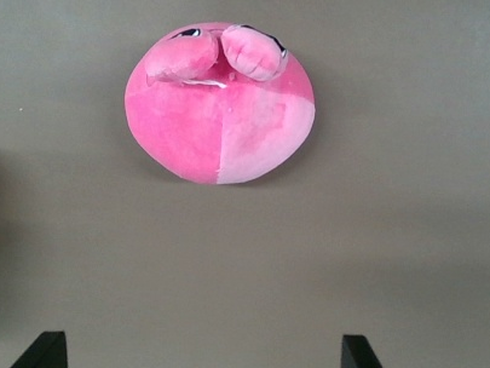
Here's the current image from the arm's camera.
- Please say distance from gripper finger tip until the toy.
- 10.6 inches in a straight line.
